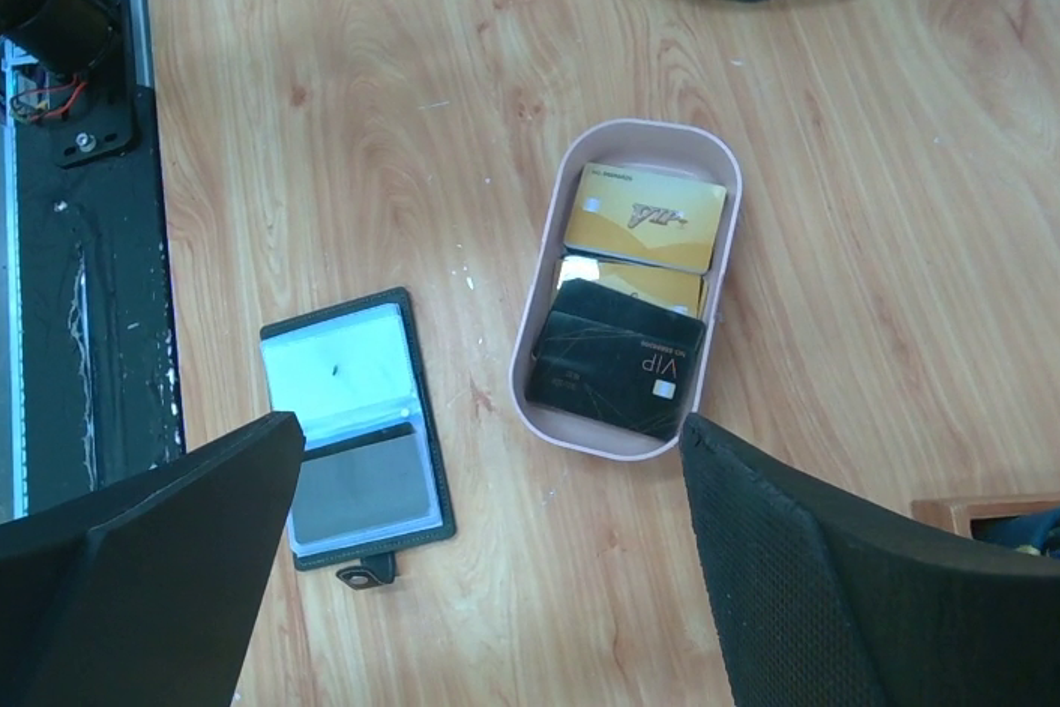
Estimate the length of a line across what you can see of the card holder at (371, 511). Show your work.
Actual size ≈ 17.4 cm
Edges: (327, 308), (382, 583)
Size in pixels = sqrt((382 - 327)^2 + (583 - 308)^2) = 280 px
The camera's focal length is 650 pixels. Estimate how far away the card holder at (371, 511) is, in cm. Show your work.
Depth = focal length * actual size / size in pixels = 650 * 17.4 / 280 = 40.4 cm
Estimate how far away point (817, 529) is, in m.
0.082
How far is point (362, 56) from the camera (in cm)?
46.4
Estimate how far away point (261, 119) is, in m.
0.470
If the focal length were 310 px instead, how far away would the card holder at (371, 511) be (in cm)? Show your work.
Depth = focal length * actual size / size in pixels = 310 * 17.4 / 280 = 19.3 cm
